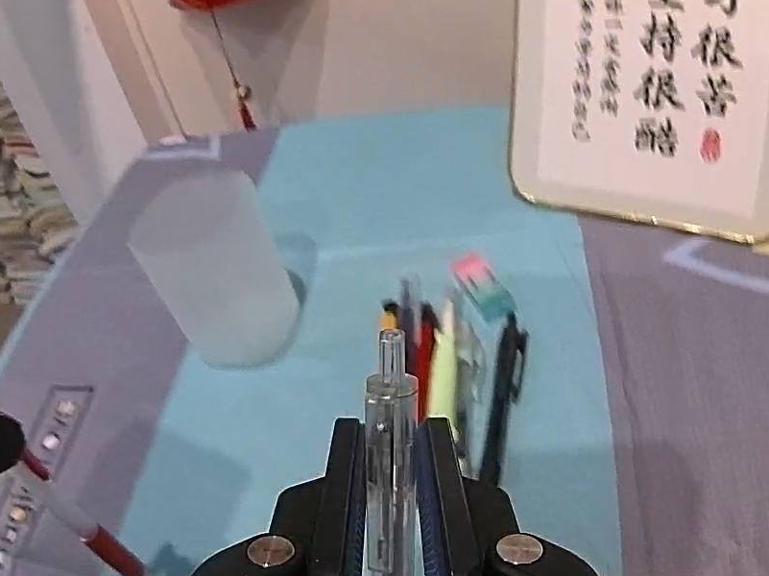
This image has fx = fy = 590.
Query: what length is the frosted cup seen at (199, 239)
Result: 11.6 centimetres end to end.
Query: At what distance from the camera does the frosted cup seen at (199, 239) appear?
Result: I'd estimate 30.8 centimetres.
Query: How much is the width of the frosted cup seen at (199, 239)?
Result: The frosted cup seen at (199, 239): about 7.0 centimetres.
